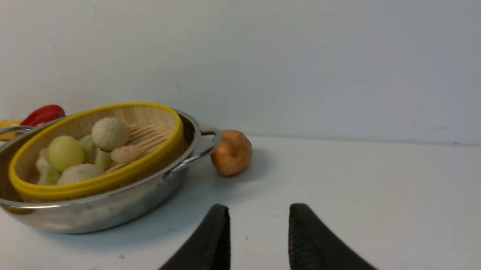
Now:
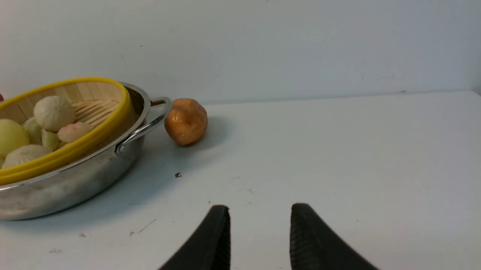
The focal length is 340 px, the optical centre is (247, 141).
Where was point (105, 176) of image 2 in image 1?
[150, 200]
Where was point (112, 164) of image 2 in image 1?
[159, 190]
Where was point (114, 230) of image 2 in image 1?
[152, 256]
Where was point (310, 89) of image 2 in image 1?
[358, 131]
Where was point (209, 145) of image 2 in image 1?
[251, 179]
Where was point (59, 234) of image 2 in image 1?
[101, 253]
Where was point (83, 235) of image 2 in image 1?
[123, 257]
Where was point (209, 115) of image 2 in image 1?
[253, 148]
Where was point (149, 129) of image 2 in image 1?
[197, 160]
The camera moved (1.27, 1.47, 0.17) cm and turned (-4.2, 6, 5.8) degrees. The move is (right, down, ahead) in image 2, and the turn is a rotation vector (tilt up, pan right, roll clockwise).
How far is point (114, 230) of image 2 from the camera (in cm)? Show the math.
Match in image 1: (152, 256)
Lens distortion: small
With the camera's turn undone = (152, 256) rotated by (4.2, -6, -5.8) degrees = (126, 243)
Shift in y = 243 - 230 = 13 px
Pixels from centre = 243 - 141 = 102 px
Depth = (focal length * move down - pixels from centre * move ahead) / shift = (340 * 1.47 - 102 * 0.17) / 13 = (499.8 - 17.34) / 13 = 482.46 / 13 = 37.1 cm
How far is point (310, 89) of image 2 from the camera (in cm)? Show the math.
Match in image 1: (358, 131)
Lens distortion: small
With the camera's turn undone = (358, 131) rotated by (4.2, -6, -5.8) degrees = (318, 97)
Shift in x = 318 - 310 = 8 px, too small to triangulate
Depth ≈ 57.7 cm
